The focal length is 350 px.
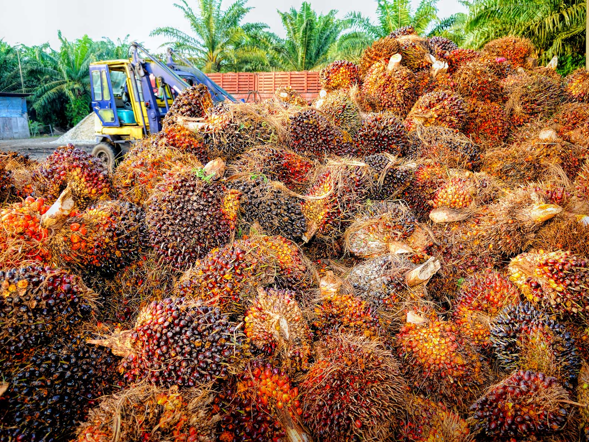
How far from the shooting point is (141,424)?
4.88ft

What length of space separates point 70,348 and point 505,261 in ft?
9.72

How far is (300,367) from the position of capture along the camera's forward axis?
192cm

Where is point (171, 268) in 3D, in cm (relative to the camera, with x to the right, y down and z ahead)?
(-82, 32, 238)

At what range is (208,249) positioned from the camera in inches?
93.5

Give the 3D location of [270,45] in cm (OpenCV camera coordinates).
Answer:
(-143, -1087, 2169)

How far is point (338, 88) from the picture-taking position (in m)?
4.56

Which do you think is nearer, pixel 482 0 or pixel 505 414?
pixel 505 414

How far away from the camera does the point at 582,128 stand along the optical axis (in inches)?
146

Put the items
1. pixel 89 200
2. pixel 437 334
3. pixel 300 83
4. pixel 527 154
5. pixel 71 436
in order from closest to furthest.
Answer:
pixel 71 436
pixel 437 334
pixel 89 200
pixel 527 154
pixel 300 83

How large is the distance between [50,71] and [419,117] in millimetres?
40627

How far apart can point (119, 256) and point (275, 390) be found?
4.56ft

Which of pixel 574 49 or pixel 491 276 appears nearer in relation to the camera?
pixel 491 276

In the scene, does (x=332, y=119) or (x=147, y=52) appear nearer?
(x=332, y=119)

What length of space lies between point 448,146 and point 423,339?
2183 millimetres

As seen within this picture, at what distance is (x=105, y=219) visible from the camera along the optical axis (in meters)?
2.37

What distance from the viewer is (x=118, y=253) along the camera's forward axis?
93.5 inches

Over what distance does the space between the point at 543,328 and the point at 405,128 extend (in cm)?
228

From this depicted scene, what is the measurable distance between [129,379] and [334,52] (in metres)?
20.6

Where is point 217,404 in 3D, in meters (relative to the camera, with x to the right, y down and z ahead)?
(-0.37, 0.88, 1.69)

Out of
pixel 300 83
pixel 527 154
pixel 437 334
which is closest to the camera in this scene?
pixel 437 334

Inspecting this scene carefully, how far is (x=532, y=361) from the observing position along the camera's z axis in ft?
6.46

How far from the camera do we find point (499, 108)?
4147 millimetres
